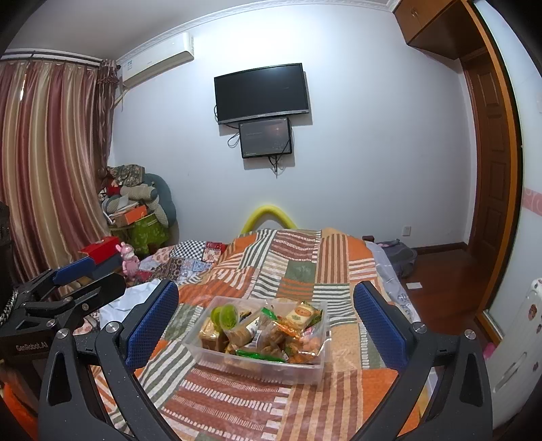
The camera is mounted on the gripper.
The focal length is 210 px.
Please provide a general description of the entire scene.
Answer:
The photo shows a room with pale walls, striped curtains on the left and a dark wooden door on the right. Two dark screens are mounted one above the other on the far wall, and an air conditioner hangs near the ceiling. In front of the black and blue gripper, a clear plastic bin of assorted packaged items rests on a striped, multicoloured cover.
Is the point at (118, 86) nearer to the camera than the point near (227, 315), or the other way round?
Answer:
point near (227, 315)
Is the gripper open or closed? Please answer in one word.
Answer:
Open
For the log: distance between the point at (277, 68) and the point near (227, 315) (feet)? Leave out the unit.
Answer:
5.5
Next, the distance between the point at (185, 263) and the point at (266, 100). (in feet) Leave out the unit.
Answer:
4.2
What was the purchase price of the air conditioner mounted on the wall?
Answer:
The price of the air conditioner cannot be determined from the photo.
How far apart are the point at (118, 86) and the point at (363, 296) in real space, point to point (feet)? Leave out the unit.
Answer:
9.1
